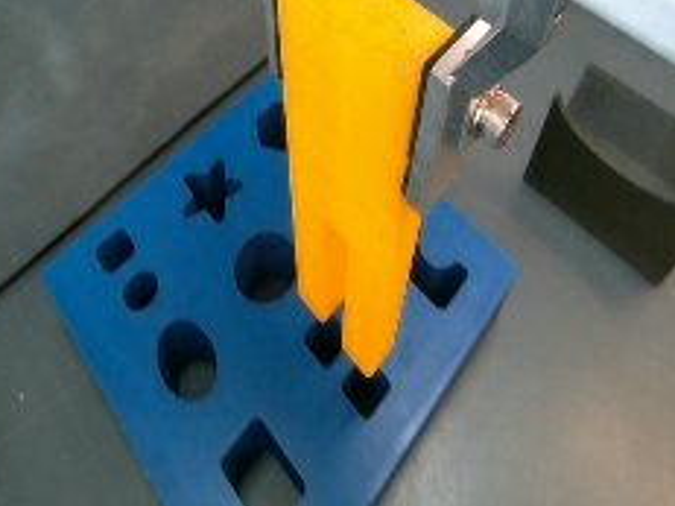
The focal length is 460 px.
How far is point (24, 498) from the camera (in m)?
0.286
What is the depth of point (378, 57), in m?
0.118
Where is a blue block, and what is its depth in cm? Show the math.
Position in the image: (185, 285)
Edge pixels: (94, 223), (408, 447)
Span in the image = √((408 - 94)² + (447 - 223)²) = 386 px
True span ≈ 23.7 cm
Distance = focal length · true span / span in the image = 460 · 23.7 / 386 = 28.2 cm
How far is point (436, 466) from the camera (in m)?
0.292
